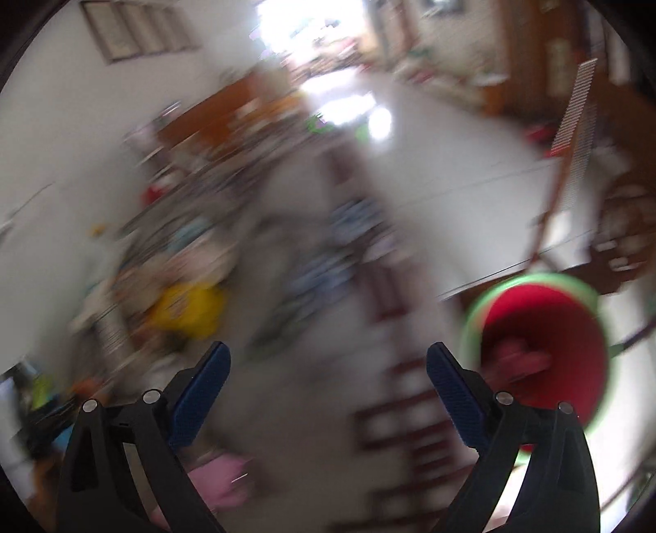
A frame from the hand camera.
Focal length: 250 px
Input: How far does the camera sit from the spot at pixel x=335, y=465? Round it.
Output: 0.16 meters
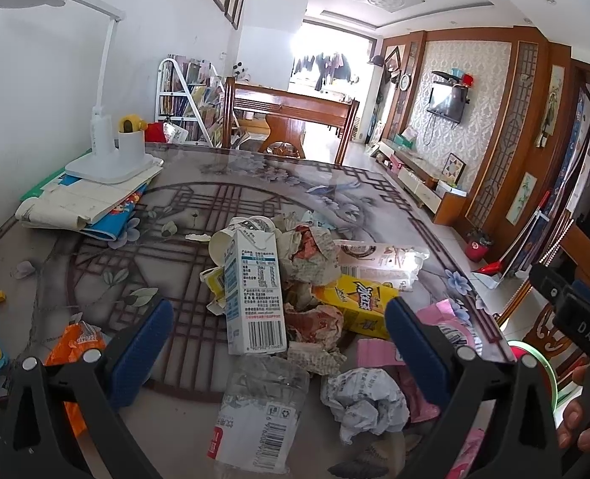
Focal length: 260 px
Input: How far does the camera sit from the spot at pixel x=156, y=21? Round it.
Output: 0.64 meters
